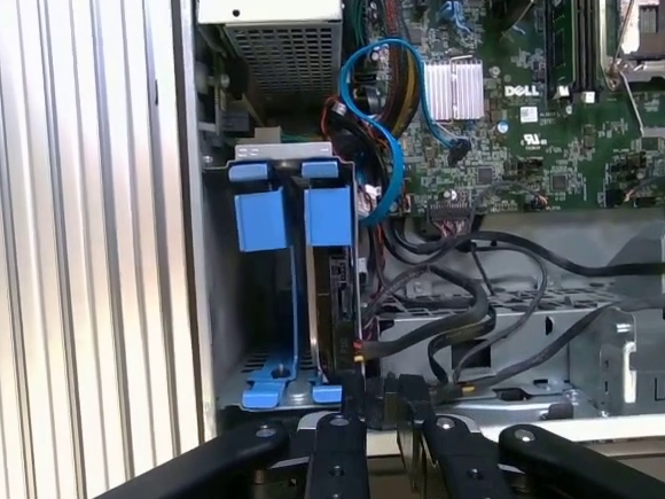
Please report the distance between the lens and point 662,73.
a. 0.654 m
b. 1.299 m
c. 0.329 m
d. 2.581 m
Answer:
c. 0.329 m
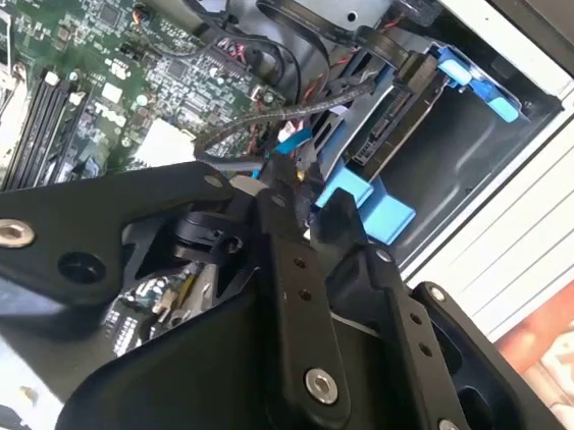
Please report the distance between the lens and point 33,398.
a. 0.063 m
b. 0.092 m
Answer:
a. 0.063 m
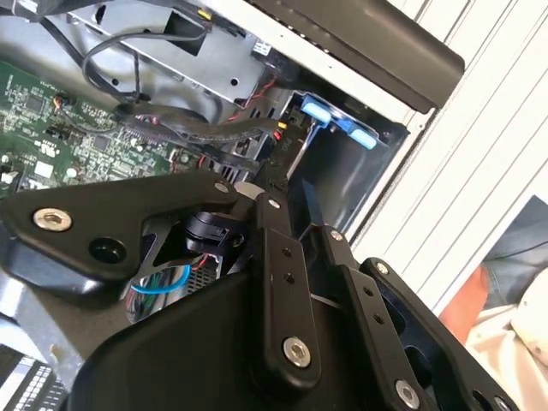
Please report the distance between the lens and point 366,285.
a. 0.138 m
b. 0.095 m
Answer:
b. 0.095 m
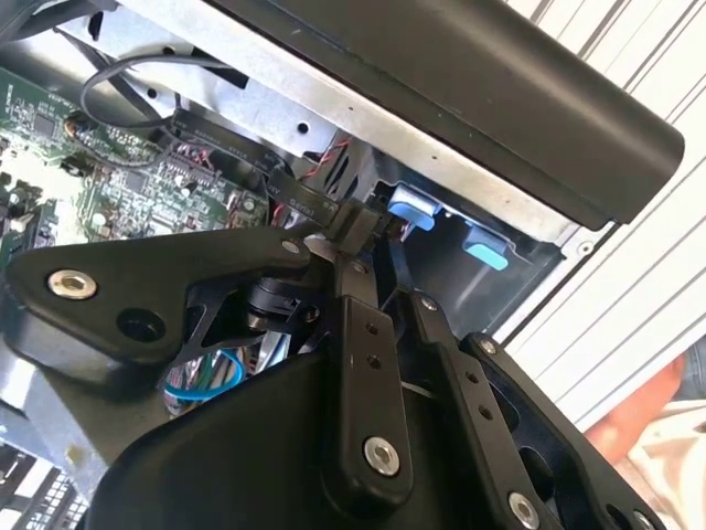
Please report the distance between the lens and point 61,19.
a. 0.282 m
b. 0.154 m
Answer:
b. 0.154 m
